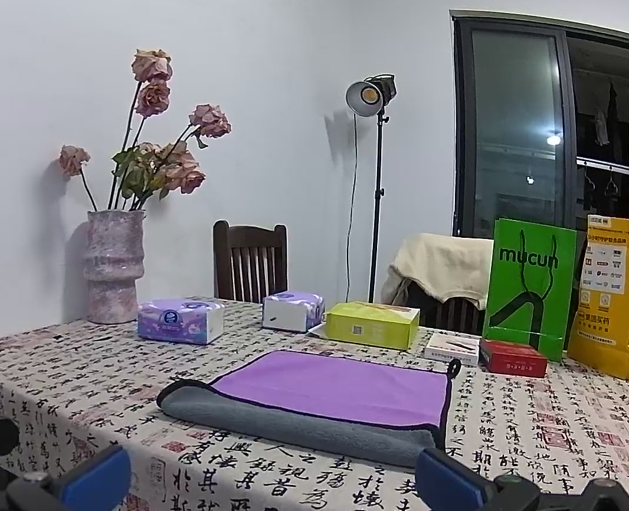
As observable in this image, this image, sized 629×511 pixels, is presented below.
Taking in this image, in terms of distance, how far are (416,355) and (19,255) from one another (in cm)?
80.3

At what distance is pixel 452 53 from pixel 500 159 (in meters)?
0.66

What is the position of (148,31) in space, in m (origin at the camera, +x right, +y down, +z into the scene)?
(-0.424, -0.637, 1.031)

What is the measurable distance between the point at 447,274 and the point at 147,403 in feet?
4.75

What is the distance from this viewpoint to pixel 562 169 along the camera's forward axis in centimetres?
210.9

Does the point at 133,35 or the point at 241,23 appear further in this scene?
the point at 241,23

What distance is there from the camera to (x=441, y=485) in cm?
10.8

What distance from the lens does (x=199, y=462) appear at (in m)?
0.34

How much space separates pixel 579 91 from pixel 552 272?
315.9 centimetres

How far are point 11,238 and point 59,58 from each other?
41.9 centimetres

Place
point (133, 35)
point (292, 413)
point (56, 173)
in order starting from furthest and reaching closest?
point (133, 35) → point (56, 173) → point (292, 413)

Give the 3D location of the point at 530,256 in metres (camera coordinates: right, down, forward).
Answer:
(0.436, -0.016, 0.814)

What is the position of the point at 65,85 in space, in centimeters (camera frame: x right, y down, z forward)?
(-53.0, -40.8, 81.3)

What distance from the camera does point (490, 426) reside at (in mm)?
455

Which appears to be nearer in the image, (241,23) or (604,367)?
(604,367)

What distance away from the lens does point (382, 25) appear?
2363 mm

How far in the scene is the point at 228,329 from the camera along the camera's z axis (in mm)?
877

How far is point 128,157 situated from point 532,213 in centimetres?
213.5

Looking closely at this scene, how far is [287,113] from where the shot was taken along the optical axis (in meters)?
1.78

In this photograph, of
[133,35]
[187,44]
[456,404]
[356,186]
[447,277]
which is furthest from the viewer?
[356,186]

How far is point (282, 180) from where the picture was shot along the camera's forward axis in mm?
1781

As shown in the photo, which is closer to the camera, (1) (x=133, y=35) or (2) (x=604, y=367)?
(2) (x=604, y=367)

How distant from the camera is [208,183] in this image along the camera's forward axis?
4.392 ft
